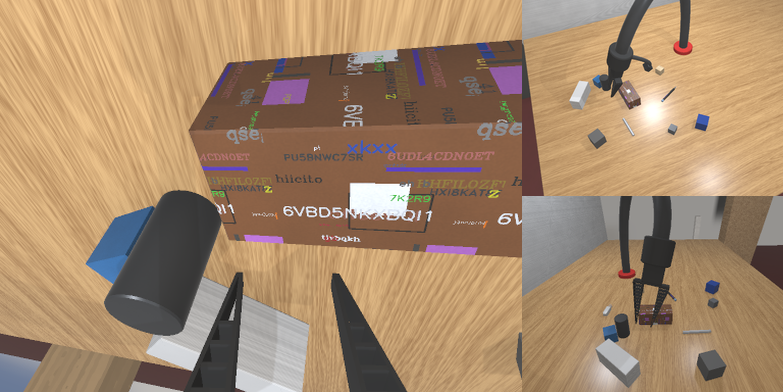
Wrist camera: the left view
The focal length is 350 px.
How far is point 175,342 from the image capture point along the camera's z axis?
21.5 cm

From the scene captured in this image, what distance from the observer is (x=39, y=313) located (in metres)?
0.379

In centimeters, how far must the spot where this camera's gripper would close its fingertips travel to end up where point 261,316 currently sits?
10.5

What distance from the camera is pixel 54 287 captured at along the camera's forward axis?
319mm

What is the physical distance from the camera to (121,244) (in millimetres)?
188

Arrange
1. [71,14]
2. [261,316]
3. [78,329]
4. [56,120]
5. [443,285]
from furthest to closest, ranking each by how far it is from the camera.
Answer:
1. [78,329]
2. [261,316]
3. [443,285]
4. [56,120]
5. [71,14]

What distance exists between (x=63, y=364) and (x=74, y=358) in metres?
0.054

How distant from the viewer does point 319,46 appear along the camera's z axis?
119 millimetres

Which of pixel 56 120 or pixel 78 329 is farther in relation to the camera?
pixel 78 329

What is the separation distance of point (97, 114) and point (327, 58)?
106 millimetres

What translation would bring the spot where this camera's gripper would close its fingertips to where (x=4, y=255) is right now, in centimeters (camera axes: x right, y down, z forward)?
(-22.4, 1.2, 13.2)

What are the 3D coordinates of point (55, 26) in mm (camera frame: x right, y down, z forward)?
(-78, -64, 133)

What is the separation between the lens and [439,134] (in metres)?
0.084

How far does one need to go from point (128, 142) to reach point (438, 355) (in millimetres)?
262

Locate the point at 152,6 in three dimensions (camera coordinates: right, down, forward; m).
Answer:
(-0.037, -0.065, 0.121)

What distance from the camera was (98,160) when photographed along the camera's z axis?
183 millimetres

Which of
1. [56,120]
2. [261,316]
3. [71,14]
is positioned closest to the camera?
[71,14]

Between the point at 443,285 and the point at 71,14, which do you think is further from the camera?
the point at 443,285

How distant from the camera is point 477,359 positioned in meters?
0.255

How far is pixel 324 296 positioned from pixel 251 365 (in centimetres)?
6.5

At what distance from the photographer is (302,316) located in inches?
10.30

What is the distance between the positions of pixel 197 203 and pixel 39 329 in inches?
14.59

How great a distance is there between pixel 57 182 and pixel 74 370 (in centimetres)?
190.2

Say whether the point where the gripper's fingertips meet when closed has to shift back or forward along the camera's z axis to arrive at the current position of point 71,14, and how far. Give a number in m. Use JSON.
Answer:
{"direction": "back", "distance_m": 0.031}

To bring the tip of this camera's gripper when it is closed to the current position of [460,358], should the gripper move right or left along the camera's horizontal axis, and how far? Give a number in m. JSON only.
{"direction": "right", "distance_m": 0.135}

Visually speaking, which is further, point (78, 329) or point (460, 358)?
point (78, 329)

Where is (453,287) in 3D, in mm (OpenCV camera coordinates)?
(109, 52, 199)
